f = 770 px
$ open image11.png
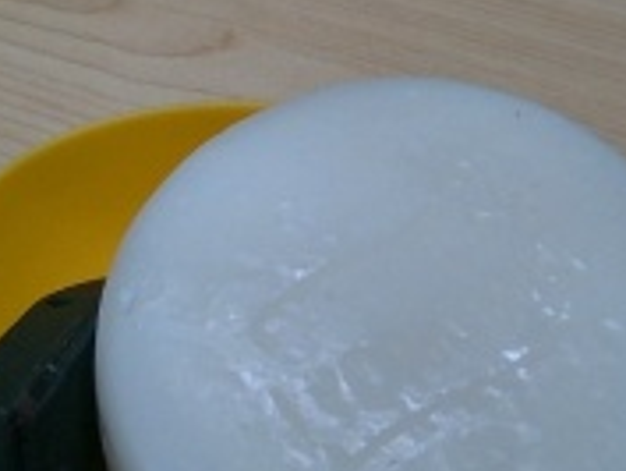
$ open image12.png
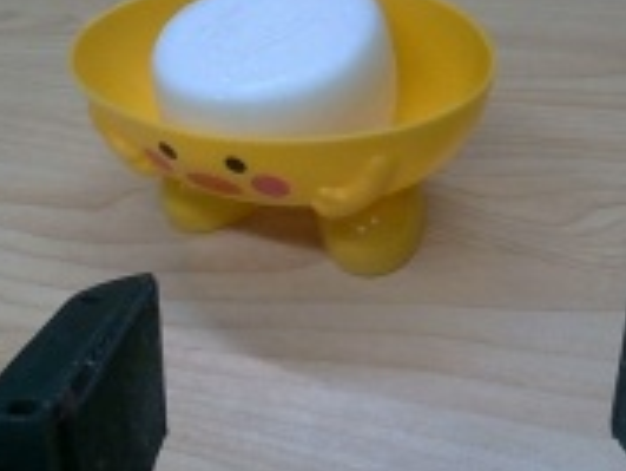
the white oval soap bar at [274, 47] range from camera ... 20.0cm
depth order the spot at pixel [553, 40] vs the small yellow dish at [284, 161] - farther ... the spot at pixel [553, 40]
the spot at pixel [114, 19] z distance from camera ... 24.6cm
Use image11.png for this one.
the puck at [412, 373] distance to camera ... 7.0cm
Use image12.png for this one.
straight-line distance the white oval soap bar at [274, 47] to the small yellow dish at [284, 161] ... 3.3cm
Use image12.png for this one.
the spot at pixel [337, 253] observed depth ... 22.4cm
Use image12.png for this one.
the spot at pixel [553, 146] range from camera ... 24.6cm
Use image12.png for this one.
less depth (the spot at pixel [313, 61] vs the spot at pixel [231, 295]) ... the spot at pixel [313, 61]
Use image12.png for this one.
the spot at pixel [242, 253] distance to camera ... 24.0cm
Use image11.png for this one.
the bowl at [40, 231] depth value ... 11.7cm
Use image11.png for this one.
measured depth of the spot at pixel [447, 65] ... 18.9cm
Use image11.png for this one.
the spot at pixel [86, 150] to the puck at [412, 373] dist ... 6.9cm
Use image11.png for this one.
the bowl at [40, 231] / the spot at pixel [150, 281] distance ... 4.8cm
